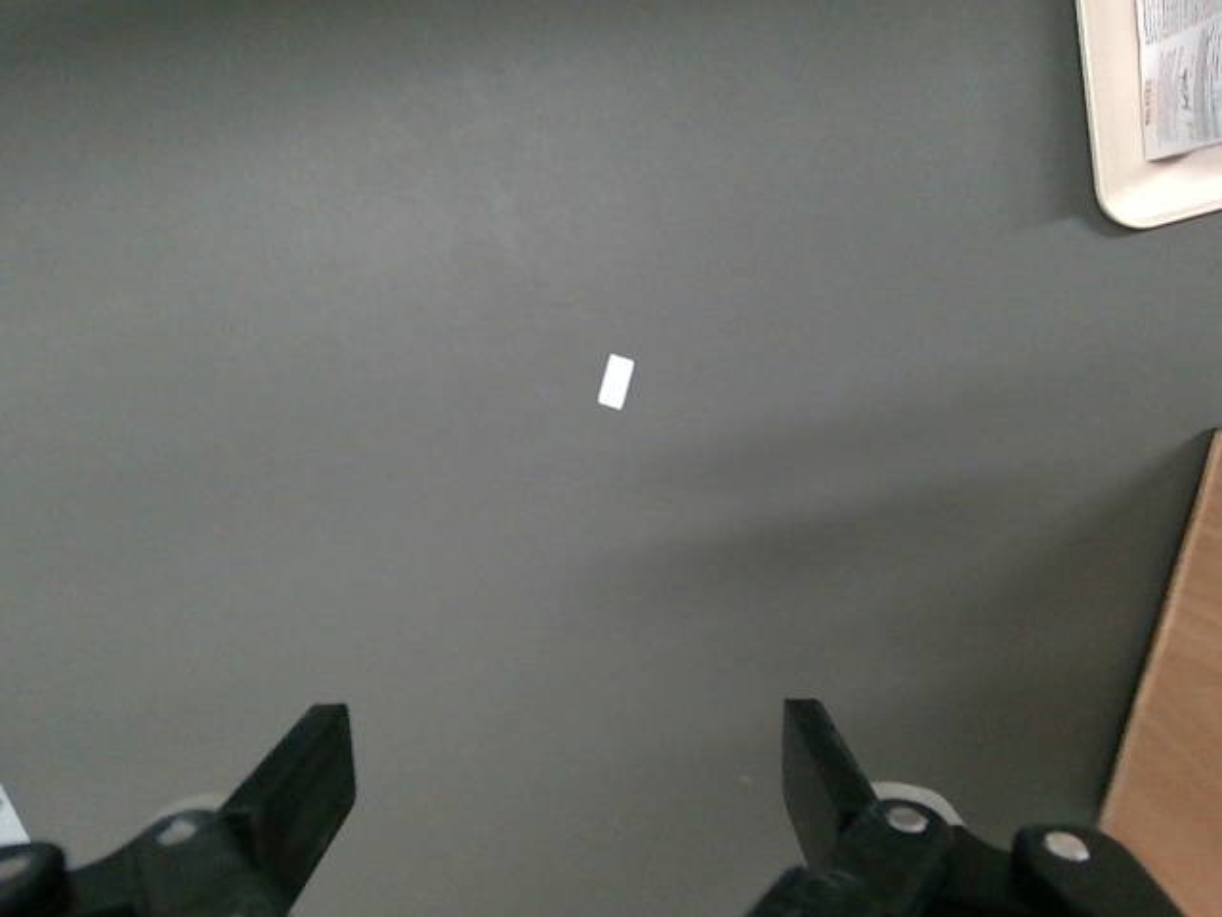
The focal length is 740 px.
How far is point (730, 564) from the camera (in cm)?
58.3
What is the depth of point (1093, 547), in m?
0.574
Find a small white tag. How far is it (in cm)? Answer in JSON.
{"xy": [615, 381], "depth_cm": 55.0}
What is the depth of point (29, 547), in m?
0.590
